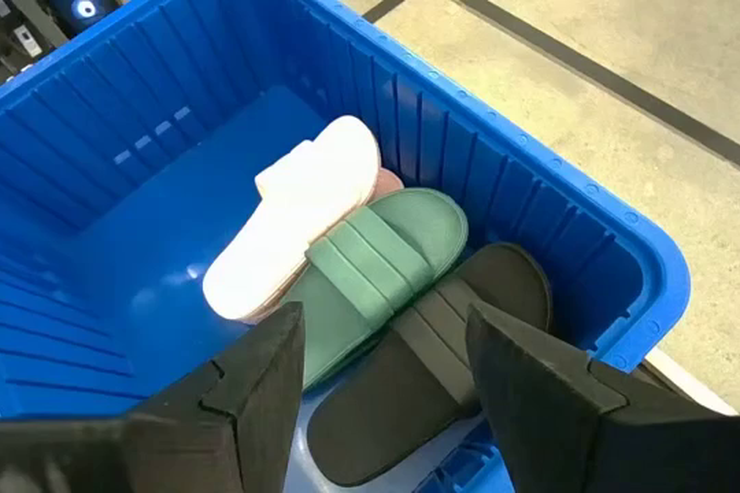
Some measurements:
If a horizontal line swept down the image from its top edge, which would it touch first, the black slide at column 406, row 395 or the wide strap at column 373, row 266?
The wide strap

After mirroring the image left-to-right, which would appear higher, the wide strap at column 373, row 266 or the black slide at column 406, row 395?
The wide strap

